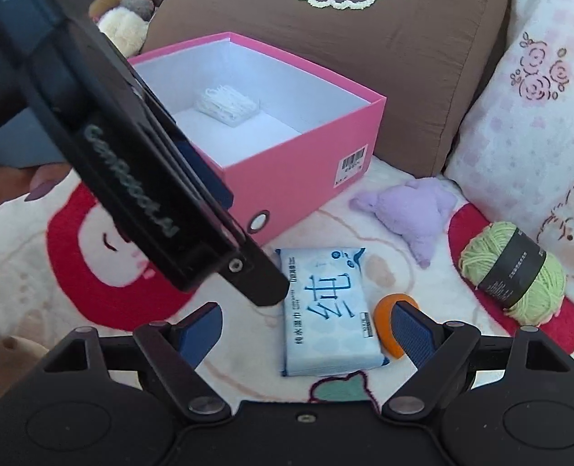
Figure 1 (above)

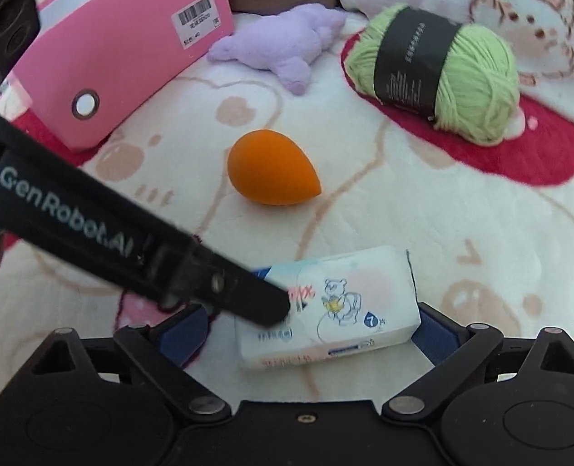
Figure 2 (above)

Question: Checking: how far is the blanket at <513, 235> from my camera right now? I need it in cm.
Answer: Approx. 15.9 centimetres

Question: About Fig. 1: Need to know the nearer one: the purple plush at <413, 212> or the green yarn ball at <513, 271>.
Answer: The green yarn ball

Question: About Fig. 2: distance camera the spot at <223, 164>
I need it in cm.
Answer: Approx. 21.4 centimetres

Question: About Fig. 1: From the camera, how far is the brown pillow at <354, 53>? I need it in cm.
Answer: Approx. 36.8 centimetres

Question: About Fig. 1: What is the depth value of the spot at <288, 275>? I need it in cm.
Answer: Approx. 29.1 centimetres

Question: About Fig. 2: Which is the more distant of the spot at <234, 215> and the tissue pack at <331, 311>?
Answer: The spot at <234, 215>

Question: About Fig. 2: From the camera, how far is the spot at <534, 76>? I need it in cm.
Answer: Approx. 20.0 centimetres

